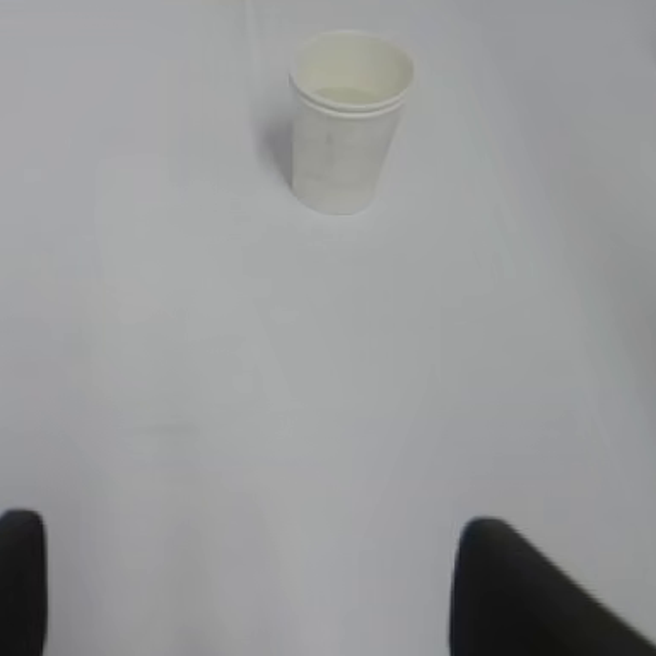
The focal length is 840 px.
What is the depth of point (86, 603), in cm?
34.1
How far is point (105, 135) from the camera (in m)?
0.545
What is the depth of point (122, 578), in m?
0.348
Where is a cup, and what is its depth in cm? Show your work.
Location: (351, 77)
Endpoints: (308, 205), (365, 35)
Apparent span = sqrt((365 - 308)^2 + (205 - 35)^2) = 179 px
Actual span ≈ 10.1 cm
Distance from the camera = focal length * actual span / apparent span = 840 * 10.1 / 179 = 47.4 cm
